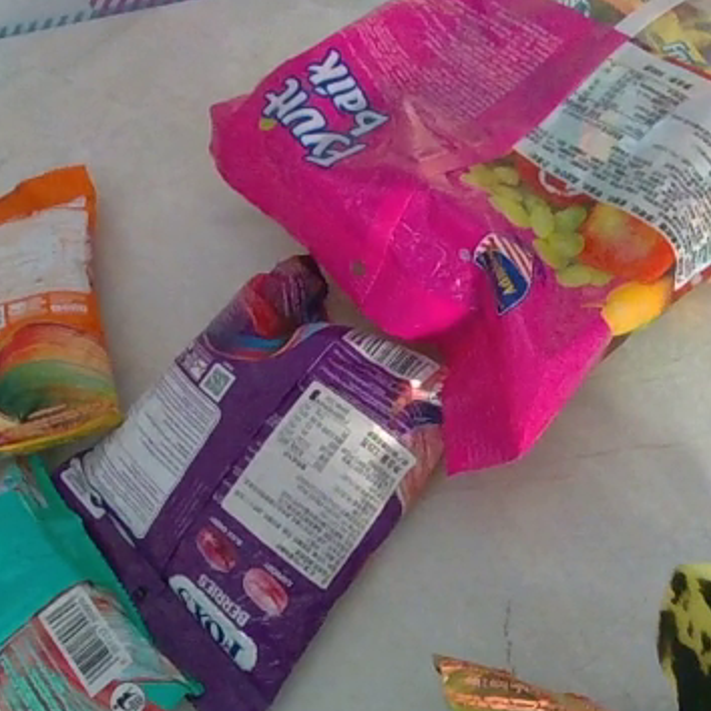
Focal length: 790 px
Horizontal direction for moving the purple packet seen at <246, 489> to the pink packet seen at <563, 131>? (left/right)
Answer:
right
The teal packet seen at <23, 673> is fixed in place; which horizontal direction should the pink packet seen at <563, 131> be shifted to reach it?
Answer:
left
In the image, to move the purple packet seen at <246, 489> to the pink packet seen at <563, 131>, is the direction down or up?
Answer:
up
